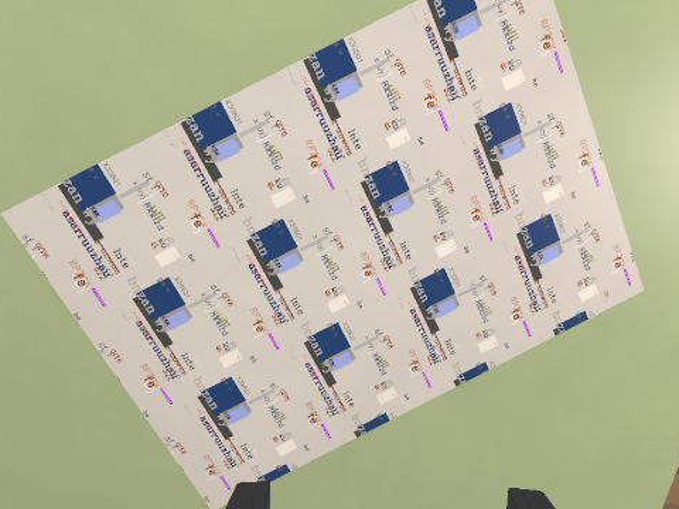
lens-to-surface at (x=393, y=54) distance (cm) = 28
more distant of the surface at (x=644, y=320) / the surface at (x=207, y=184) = surface at (x=644, y=320)
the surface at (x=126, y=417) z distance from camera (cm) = 31
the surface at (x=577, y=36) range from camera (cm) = 29
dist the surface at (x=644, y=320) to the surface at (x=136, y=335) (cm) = 30
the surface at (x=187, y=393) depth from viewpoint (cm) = 32
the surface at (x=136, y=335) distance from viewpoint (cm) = 30
